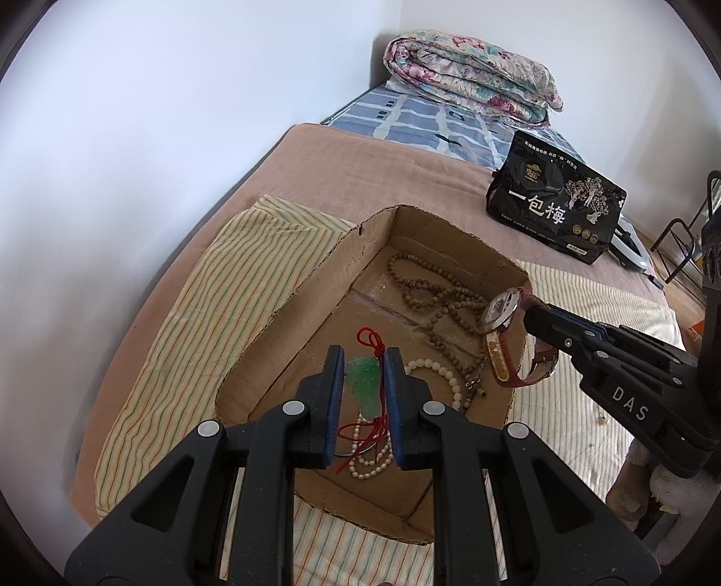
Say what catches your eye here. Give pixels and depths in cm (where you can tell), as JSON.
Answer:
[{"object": "brown bead necklace", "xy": [432, 293]}, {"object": "black snack bag", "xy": [559, 211], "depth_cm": 35.2}, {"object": "white pearl strand", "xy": [445, 374]}, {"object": "green jade pendant", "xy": [362, 378]}, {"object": "open cardboard box", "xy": [293, 293]}, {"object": "white ring light", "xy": [631, 243]}]

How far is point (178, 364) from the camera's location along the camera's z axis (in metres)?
0.211

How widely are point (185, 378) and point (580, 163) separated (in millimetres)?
572

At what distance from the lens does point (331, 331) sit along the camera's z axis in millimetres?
250

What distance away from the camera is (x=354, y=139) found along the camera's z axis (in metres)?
0.501

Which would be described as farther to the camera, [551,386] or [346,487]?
[551,386]

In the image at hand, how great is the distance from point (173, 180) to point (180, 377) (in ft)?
0.736

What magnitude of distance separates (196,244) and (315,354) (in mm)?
207

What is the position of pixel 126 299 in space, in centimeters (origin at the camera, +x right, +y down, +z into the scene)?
(-27.0, 1.7, 23.4)

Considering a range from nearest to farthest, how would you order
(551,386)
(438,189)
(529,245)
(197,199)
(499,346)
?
(499,346) < (551,386) < (197,199) < (529,245) < (438,189)

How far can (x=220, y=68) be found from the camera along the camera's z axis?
9.50 inches

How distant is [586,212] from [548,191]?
84 millimetres

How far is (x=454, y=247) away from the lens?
11.00 inches

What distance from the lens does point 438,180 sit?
1.491ft

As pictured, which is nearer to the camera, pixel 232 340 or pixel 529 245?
pixel 232 340

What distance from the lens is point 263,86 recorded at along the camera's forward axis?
346 millimetres

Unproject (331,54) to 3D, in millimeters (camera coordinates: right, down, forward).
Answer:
(-74, -562, 506)

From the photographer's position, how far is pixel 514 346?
15.6 cm
